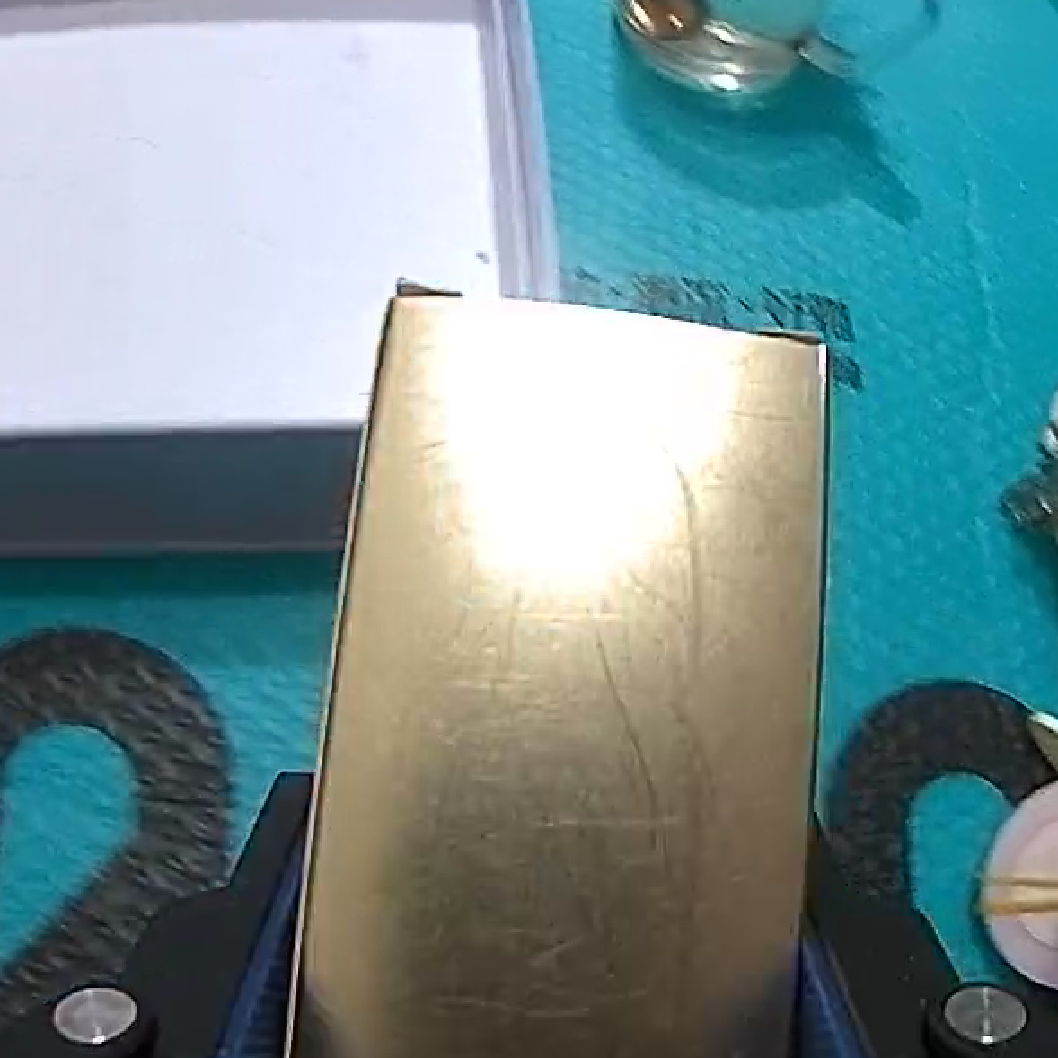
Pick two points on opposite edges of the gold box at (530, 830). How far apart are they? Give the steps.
Actual size ≈ 4.4 cm
Endpoints: (313, 809), (805, 858)
Size in the image = √((805 - 313)² + (858 - 809)²) = 494 px
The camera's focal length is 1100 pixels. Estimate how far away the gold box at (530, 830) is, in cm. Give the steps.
Depth = focal length · actual size / size in the image = 1100 · 4.4 / 494 = 9.8 cm
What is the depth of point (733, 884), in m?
0.092
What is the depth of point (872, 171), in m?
0.361
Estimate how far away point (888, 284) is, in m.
0.338
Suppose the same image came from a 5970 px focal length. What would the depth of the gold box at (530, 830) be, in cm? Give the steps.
Depth = focal length · actual size / size in the image = 5970 · 4.4 / 494 = 53.2 cm
